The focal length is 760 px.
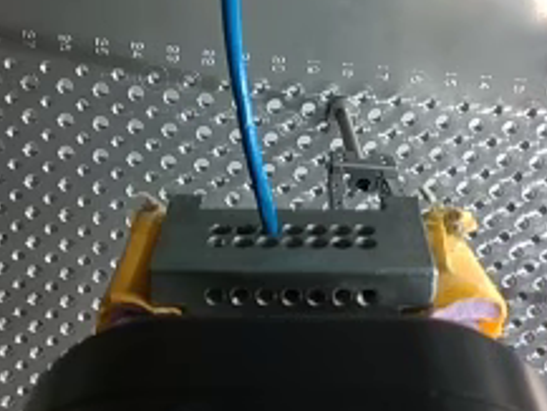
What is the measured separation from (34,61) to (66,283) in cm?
15.1

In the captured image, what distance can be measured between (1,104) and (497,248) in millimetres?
327

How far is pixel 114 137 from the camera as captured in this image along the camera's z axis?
0.47 metres

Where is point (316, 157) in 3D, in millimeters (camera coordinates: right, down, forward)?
(27, -30, 478)

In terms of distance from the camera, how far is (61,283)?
0.51 m

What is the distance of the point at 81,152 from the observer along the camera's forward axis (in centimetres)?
47.7

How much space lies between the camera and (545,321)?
51.6 cm

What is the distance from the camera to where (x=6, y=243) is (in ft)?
1.51

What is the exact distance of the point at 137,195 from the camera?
0.49 metres

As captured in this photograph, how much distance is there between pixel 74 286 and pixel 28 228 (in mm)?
72

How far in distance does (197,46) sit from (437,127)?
0.503ft

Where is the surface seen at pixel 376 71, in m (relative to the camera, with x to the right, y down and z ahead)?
(0.062, -0.080, 0.452)

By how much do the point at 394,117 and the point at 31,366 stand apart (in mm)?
288

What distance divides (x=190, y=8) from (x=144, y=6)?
26mm

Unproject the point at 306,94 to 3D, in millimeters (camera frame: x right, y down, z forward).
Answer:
(20, -67, 460)

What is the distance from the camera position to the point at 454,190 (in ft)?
1.58

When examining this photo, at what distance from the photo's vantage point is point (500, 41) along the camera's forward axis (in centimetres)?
44.4

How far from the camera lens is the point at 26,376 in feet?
1.68
